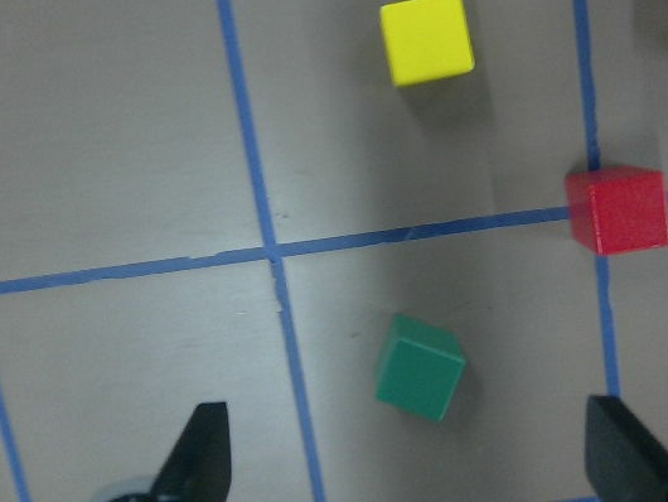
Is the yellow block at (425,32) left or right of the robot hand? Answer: right
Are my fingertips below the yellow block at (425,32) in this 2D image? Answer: yes
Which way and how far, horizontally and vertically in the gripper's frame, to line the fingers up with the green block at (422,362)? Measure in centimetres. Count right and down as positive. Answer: (+3.0, +7.7)
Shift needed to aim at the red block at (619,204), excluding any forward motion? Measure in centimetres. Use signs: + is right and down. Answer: (+15.5, -3.0)
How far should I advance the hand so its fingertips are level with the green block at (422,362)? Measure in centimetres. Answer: 22.7
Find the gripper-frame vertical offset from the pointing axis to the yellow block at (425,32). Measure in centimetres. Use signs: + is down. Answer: -13.8
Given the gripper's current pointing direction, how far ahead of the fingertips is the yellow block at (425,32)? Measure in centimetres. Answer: 21.9
